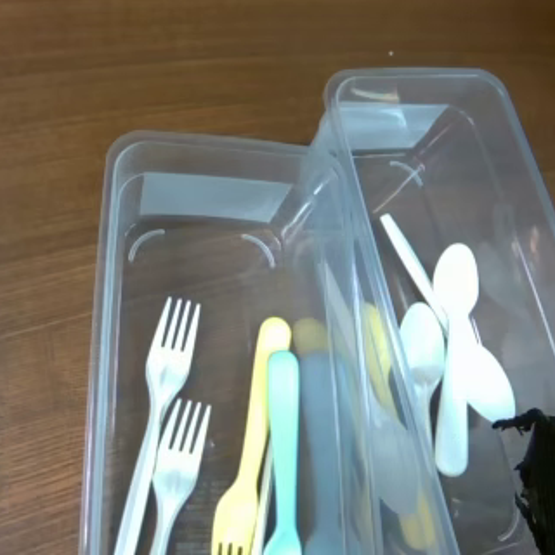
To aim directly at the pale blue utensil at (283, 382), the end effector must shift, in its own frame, down.
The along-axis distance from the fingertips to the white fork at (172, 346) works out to 22.4 cm.
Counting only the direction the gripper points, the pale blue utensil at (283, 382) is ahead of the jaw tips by 20.9 cm.
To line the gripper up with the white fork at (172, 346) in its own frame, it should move 5.6 cm left and 14.5 cm down.
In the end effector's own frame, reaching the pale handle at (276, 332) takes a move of 1.1 cm right, 14.3 cm down and 23.8 cm forward.
